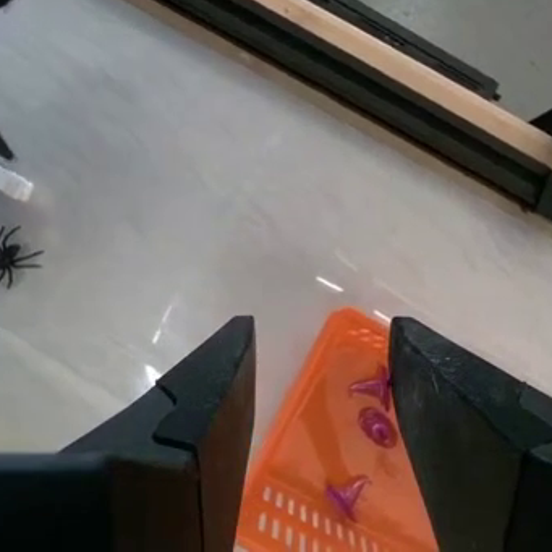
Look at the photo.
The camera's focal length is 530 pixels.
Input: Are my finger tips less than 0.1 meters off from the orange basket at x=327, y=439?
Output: no
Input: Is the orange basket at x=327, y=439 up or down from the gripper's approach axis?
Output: down
